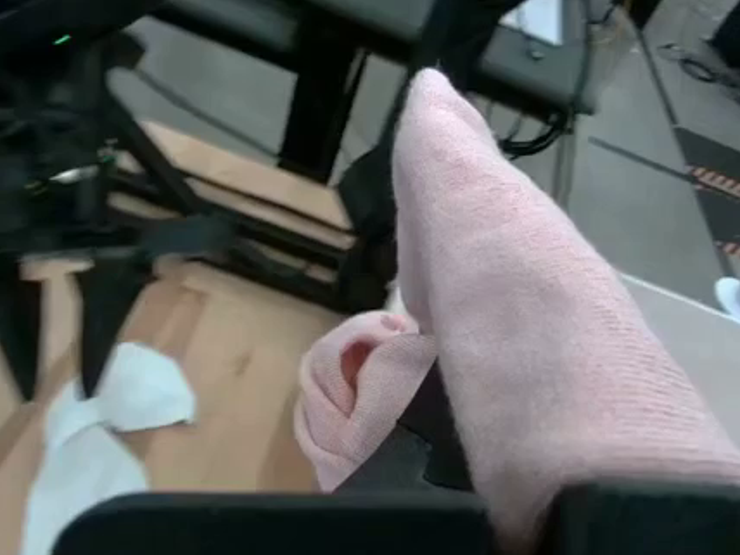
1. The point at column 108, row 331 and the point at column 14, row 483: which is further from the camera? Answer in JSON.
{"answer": "point at column 14, row 483"}
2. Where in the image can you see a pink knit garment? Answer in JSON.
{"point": [514, 315]}
